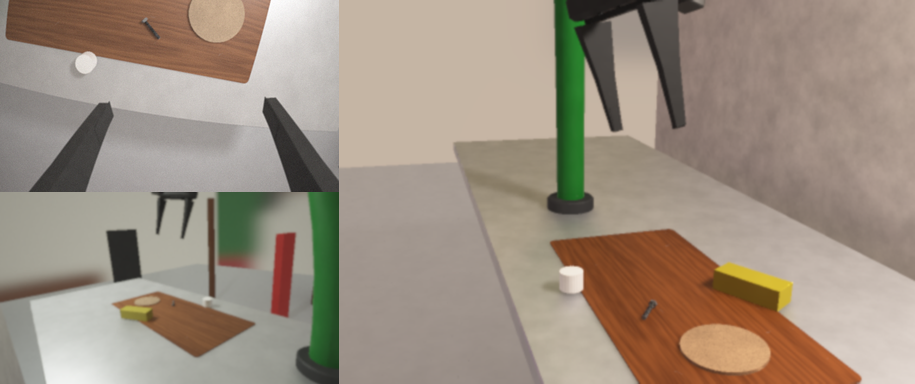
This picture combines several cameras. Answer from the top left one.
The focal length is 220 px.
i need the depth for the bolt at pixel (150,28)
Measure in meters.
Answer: 0.331
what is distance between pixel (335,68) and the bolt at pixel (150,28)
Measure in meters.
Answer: 0.422
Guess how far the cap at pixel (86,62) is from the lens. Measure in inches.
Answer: 12.8
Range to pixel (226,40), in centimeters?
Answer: 35.0
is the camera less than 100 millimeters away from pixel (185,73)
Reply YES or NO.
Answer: NO
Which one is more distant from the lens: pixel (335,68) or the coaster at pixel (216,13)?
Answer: pixel (335,68)
